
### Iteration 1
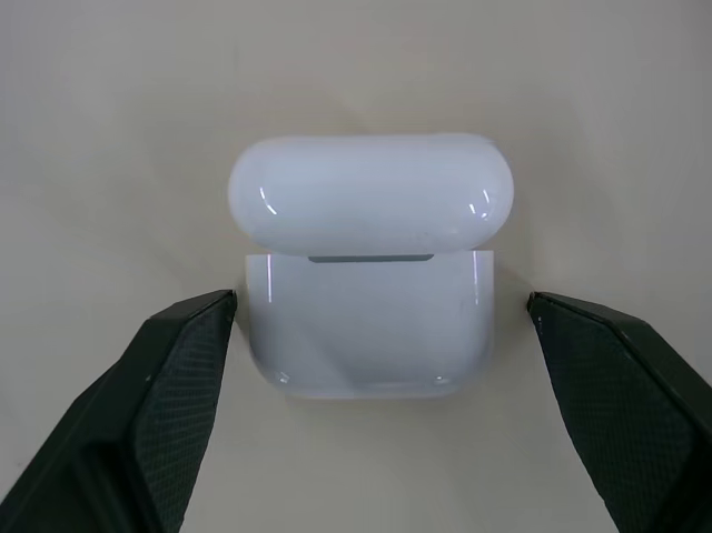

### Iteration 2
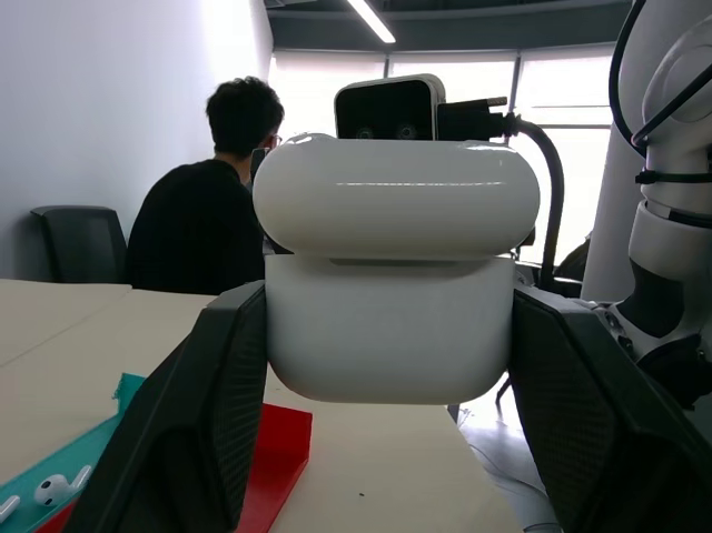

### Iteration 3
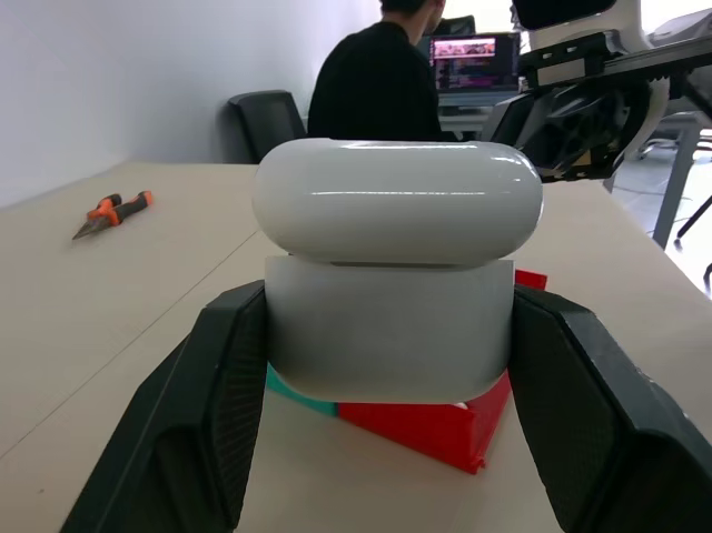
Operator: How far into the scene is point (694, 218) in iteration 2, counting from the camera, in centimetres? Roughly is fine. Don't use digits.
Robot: Twenty-nine centimetres
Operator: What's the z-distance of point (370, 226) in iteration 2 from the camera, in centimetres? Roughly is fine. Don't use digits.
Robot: Eight centimetres
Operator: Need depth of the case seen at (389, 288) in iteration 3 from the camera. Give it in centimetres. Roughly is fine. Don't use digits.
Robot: Eight centimetres
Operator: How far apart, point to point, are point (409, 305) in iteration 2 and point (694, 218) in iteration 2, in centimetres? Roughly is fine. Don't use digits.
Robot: Thirty centimetres
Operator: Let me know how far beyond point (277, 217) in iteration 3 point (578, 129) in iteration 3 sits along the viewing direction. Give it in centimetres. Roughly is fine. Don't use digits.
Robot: Ten centimetres
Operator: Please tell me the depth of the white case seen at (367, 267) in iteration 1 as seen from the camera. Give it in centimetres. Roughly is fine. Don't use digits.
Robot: Nine centimetres
